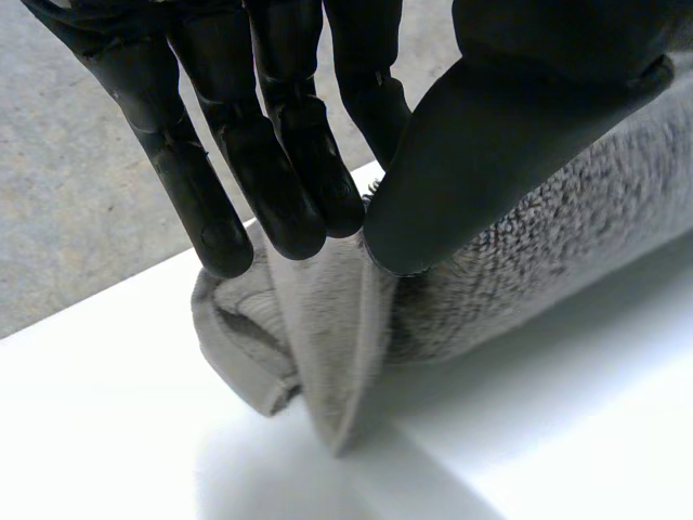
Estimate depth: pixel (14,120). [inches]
~20.8 inches
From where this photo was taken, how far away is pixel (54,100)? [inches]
~21.4 inches
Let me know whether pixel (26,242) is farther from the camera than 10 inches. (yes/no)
yes
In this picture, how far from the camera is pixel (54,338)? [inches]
~19.2 inches
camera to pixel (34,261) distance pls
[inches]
~22.2 inches
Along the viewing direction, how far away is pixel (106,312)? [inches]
~20.1 inches
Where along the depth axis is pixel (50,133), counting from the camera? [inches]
~21.6 inches
